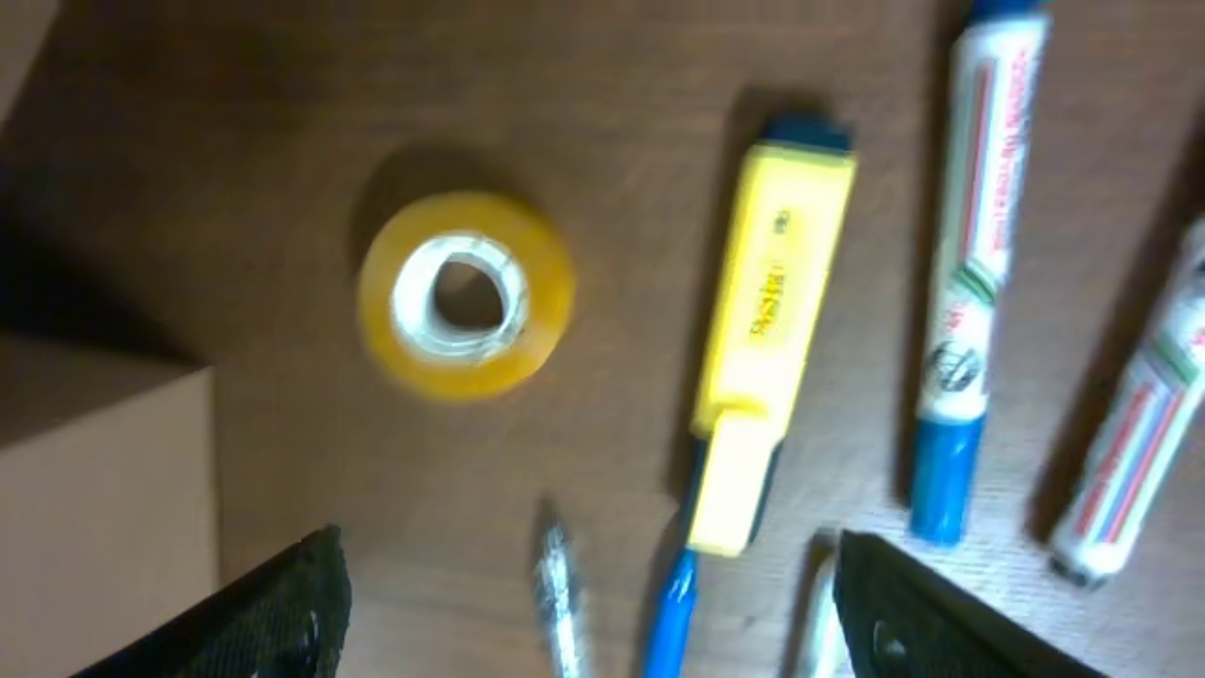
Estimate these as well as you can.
Prompt: For this photo, is the blue-capped white marker @ <970, 264> or the yellow tape roll @ <464, 298> closer to the camera?
Response: blue-capped white marker

Prompt: Can I get the width of the yellow highlighter @ <765, 339> in millimetres? Leave out the unit.
Response: 25

Prompt: Actual length of the yellow highlighter @ <765, 339>, please. Measure in millimetres. Leave out the unit.
Response: 121

Prompt: what is distance of the yellow highlighter @ <765, 339> to the camera
Measure in millimetres. Leave out the unit.
Response: 159

